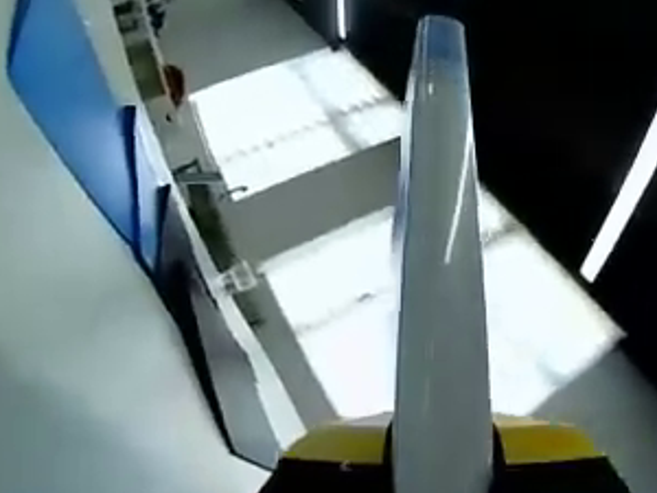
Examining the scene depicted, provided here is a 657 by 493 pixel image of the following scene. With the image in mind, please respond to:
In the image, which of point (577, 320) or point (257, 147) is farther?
point (257, 147)

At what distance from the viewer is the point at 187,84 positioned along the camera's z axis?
18.043ft

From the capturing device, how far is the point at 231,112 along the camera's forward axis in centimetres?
494.9

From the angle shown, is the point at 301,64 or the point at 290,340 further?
the point at 301,64

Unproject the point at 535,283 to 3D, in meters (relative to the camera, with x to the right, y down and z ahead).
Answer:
(1.396, 0.276, 2.932)

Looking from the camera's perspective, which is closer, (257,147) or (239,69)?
(257,147)

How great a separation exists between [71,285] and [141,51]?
372.6 centimetres

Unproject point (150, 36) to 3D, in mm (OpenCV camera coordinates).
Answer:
(-1489, -1544, 3173)

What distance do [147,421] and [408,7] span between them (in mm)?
4593

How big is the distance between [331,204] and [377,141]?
88.4cm

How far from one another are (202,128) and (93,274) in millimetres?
4859

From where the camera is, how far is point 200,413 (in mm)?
429

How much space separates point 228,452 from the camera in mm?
450

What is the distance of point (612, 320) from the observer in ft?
8.582

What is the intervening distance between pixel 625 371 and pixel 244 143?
3.881 m

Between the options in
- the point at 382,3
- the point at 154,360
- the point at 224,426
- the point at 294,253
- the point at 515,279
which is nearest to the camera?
the point at 154,360

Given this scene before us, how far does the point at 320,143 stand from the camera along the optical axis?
4.357 m

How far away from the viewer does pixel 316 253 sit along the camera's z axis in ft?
11.479

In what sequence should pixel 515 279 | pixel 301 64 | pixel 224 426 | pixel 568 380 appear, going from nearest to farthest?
1. pixel 224 426
2. pixel 568 380
3. pixel 515 279
4. pixel 301 64

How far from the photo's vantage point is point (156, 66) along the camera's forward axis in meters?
3.361

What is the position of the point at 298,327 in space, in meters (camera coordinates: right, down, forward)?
(-0.212, 0.541, 3.096)

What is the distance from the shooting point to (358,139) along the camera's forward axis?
4.324 metres

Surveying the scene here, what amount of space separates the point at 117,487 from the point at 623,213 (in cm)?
243.9
